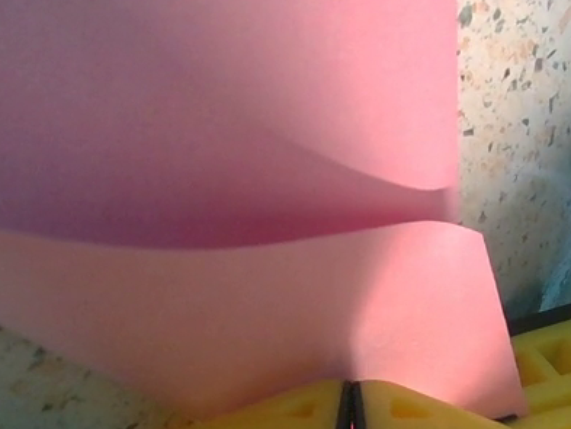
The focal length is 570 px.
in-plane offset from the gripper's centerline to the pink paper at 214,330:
0.7 inches to the left, then 1.0 inches up
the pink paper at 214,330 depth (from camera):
2.9 inches
